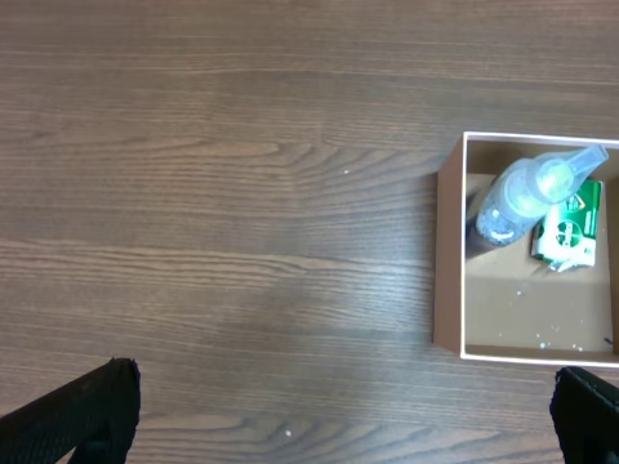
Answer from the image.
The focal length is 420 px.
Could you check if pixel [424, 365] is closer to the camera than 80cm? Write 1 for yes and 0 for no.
1
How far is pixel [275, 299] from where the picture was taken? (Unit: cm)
43.4
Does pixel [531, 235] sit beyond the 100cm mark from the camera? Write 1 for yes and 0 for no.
0
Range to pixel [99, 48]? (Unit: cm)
50.6
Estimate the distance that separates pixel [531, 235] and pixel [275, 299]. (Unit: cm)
27.7
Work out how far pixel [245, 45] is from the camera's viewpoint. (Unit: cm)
49.1
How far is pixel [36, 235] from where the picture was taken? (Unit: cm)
47.0
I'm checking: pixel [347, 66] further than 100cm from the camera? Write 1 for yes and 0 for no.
0
